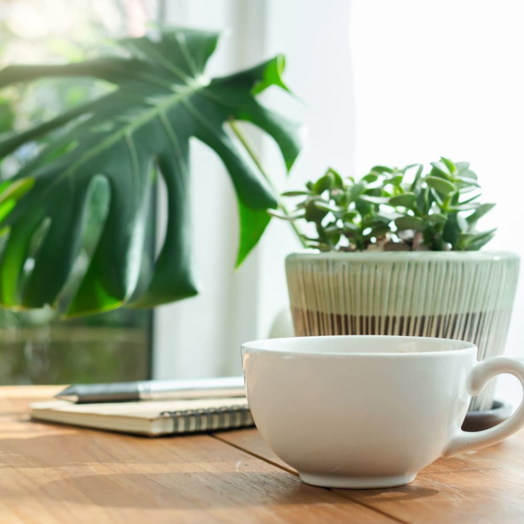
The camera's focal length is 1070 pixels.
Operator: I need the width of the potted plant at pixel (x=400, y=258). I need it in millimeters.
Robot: 150 millimeters.
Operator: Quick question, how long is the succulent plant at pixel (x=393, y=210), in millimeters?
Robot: 136 millimeters.
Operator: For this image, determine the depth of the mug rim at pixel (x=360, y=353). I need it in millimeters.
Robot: 488 millimeters.
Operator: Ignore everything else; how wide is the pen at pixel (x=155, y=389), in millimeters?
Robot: 12 millimeters.
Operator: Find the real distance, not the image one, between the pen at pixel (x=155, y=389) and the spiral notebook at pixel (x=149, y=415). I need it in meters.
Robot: 0.082 meters.
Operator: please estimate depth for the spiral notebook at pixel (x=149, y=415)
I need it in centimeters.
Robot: 63.2 centimeters.
